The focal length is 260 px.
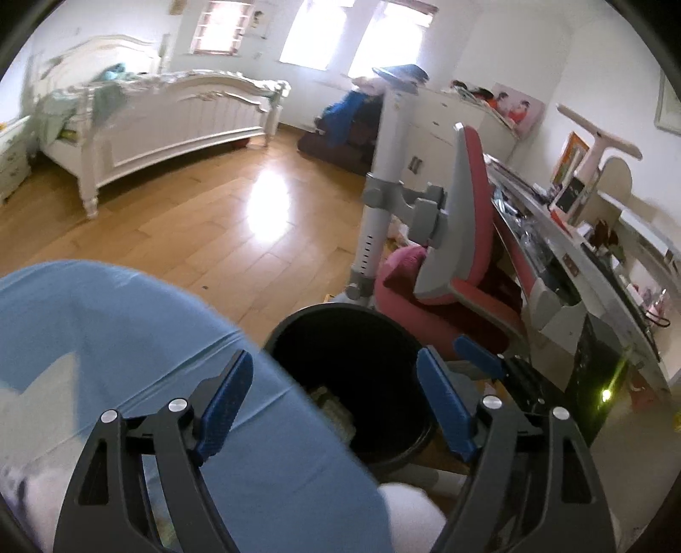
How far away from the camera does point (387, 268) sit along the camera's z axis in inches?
25.54

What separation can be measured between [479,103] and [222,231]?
193.1 cm

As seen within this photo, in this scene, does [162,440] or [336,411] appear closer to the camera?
[162,440]

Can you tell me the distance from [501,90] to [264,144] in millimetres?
2430

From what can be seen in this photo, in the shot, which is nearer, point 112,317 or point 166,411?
point 166,411

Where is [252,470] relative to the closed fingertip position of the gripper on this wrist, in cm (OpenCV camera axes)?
(-5.5, 9.1, 0.7)

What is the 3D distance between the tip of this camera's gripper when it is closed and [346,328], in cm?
33.2

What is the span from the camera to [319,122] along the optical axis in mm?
2247

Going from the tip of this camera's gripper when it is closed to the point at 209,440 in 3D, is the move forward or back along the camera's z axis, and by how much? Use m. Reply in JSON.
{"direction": "back", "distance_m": 0.067}

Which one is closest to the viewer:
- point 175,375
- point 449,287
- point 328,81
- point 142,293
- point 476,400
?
point 476,400

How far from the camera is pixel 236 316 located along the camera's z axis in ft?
2.857

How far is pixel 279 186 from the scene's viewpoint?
1.684 metres

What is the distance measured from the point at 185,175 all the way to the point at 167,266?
90.0cm

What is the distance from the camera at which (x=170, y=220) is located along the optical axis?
1.098 metres

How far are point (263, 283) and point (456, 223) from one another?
0.787 meters

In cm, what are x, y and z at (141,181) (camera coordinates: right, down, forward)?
(-124.4, -65.5, 124.8)

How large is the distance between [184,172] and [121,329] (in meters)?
1.754

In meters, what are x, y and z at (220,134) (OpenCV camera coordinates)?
(-0.874, -1.139, 1.628)

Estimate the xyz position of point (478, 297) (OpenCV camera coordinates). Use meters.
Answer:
(0.249, 0.024, 0.407)

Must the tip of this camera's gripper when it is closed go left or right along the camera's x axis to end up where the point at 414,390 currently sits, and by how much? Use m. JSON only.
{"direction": "right", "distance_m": 0.137}

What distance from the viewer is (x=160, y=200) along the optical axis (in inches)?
46.40

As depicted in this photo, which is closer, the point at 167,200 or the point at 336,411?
the point at 336,411

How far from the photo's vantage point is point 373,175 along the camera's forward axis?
1.989 ft

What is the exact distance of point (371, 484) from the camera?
0.154m

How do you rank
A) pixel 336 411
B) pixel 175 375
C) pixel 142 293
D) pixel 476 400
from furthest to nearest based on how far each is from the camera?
pixel 336 411 → pixel 142 293 → pixel 175 375 → pixel 476 400

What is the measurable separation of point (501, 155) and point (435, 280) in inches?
77.37

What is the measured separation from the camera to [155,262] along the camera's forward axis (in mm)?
898
